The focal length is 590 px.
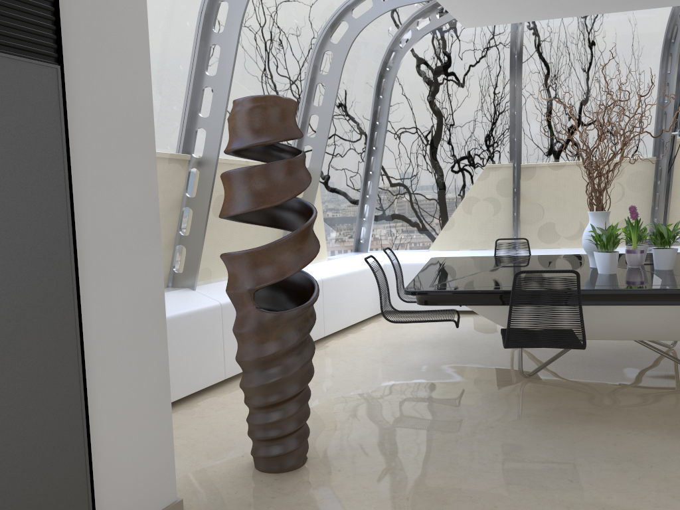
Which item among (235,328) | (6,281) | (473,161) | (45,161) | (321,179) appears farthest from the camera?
(473,161)

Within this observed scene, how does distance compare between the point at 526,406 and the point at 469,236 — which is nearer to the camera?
the point at 526,406

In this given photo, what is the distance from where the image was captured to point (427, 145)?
7.04m

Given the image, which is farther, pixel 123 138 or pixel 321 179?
pixel 321 179

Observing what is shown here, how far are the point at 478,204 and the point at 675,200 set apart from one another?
2.16 m

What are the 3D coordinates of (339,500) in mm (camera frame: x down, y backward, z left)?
(1082, -2596, 1)

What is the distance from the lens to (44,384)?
1.96m

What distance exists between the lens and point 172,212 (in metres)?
4.34

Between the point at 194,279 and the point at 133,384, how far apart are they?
2.15 metres

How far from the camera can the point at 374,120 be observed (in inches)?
276

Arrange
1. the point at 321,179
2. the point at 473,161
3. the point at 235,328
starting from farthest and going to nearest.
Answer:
the point at 473,161
the point at 321,179
the point at 235,328

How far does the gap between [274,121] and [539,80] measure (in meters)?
4.73

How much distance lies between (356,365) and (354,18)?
310 cm

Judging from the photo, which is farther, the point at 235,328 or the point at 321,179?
the point at 321,179

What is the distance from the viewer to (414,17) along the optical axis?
6038mm

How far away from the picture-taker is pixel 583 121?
6589 millimetres

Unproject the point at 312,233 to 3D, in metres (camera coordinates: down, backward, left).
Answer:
(-0.11, -2.90, 0.14)

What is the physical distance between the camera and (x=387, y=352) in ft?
17.2

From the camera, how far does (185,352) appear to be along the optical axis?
4006 mm

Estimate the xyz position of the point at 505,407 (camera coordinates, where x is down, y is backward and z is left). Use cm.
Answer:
(96, -371, -104)

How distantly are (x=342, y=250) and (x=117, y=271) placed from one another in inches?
203

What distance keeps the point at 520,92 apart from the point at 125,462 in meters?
5.79

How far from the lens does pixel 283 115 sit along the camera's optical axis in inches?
109
